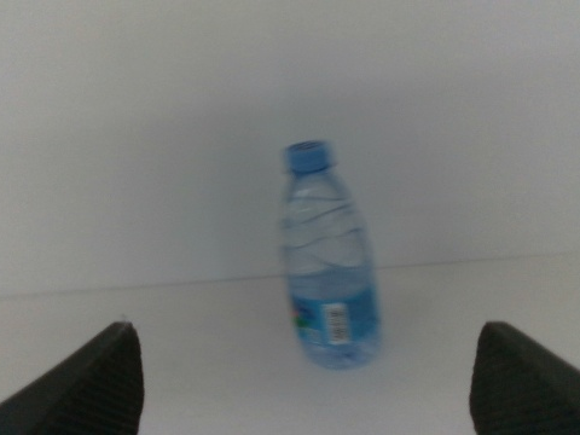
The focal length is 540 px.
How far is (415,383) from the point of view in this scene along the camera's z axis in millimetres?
389

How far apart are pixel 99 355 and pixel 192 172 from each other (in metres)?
0.43

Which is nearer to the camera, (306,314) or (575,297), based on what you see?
(306,314)

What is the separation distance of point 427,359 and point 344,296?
0.09m

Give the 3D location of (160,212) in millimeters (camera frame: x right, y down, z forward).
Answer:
(-130, -5, 542)

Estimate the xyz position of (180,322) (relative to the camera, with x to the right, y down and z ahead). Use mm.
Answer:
(-103, 99, 513)

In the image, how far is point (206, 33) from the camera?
472 millimetres

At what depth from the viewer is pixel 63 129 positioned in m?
0.52

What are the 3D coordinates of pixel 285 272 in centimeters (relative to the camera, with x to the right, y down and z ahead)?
(-0.3, 4.1, 40.2)

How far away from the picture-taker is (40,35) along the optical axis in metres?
0.48

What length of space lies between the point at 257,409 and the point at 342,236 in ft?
0.45

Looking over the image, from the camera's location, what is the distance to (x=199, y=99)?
1.625 feet

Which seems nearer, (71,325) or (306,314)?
(306,314)

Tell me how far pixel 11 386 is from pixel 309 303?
0.27 meters

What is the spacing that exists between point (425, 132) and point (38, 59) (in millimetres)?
356

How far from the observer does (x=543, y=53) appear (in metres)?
0.46

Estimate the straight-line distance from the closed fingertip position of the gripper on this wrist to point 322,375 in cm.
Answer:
30.5

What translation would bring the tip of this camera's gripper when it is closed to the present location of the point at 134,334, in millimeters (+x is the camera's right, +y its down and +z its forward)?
(-35, -9, -8)

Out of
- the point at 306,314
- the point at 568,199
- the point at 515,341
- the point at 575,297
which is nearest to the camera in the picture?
the point at 515,341

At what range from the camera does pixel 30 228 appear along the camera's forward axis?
561 millimetres

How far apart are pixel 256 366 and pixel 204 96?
24.2 cm

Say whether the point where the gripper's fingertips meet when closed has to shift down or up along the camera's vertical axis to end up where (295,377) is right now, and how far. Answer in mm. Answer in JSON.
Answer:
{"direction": "down", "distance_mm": 88}

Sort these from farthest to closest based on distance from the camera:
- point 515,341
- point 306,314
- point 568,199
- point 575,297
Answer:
point 568,199 → point 575,297 → point 306,314 → point 515,341

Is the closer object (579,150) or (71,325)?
(579,150)

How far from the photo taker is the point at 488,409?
112 millimetres

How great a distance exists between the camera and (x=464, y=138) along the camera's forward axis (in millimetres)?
492

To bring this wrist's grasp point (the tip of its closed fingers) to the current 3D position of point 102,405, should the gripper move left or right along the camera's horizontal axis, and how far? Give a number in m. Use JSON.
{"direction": "left", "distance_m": 0.036}
